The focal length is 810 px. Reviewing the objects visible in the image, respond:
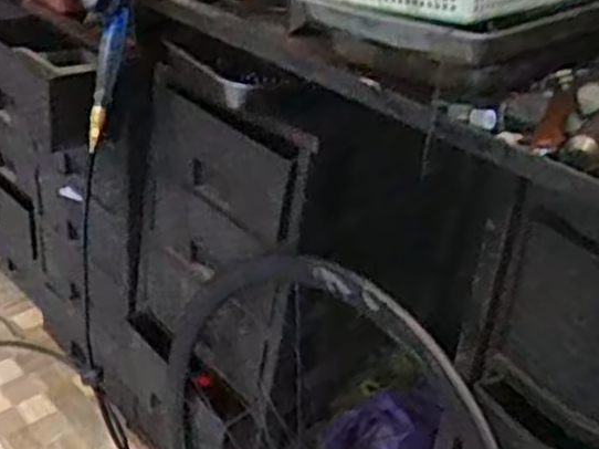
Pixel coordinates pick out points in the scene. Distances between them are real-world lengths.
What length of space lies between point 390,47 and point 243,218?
37.5 cm

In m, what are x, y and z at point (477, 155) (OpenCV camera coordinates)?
(0.182, -0.071, 0.831)

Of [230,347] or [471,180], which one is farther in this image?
[230,347]

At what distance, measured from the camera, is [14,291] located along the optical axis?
6.156 ft

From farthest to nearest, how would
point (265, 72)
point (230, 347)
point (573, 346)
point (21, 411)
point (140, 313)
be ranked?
1. point (21, 411)
2. point (140, 313)
3. point (230, 347)
4. point (265, 72)
5. point (573, 346)

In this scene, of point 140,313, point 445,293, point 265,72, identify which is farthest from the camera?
point 140,313

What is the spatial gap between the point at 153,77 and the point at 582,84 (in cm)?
63.6

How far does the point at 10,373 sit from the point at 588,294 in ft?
4.176

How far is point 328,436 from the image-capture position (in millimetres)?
1246

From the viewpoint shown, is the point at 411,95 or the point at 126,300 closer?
the point at 411,95

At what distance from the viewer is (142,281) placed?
1.402m

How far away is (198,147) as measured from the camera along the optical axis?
119.0cm

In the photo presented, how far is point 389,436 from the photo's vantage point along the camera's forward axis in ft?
3.924

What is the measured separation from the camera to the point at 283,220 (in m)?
1.096

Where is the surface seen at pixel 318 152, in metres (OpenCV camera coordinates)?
(0.025, -0.093, 1.037)

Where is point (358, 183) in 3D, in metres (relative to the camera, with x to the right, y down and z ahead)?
(0.074, -0.052, 1.008)

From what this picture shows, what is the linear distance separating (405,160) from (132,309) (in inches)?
27.61

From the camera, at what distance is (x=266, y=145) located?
1.063 metres

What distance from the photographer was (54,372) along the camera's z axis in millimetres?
1675

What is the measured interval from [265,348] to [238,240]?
0.169 meters

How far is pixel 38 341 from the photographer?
1.753m

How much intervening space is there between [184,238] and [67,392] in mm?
539
